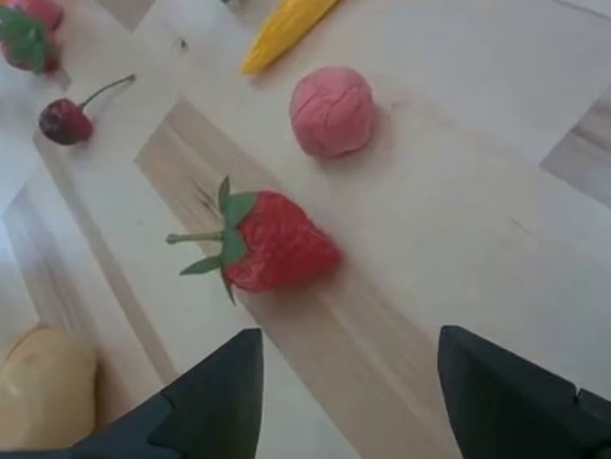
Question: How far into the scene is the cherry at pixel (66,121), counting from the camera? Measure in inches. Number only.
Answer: 9.8

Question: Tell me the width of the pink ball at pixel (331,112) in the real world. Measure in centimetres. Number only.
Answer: 2.7

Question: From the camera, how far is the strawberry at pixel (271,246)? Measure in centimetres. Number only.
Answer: 14.2

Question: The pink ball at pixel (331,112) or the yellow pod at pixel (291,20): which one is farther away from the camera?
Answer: yellow pod

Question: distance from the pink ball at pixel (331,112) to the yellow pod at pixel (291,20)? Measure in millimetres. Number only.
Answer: 62

